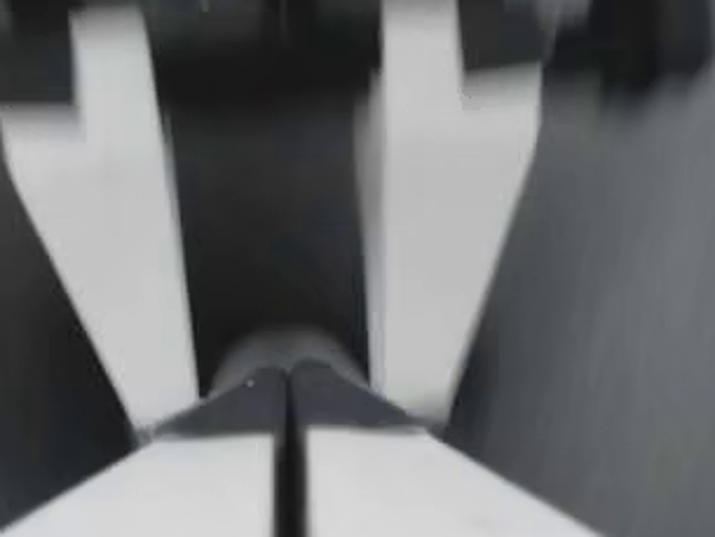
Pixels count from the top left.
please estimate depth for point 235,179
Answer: Estimated at 12.9 inches.
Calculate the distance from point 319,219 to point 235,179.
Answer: Straight line: 0.8 inches.
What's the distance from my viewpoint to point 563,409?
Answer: Point 563,409 sits about 11.9 inches away.
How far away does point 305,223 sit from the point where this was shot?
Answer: 12.7 inches.
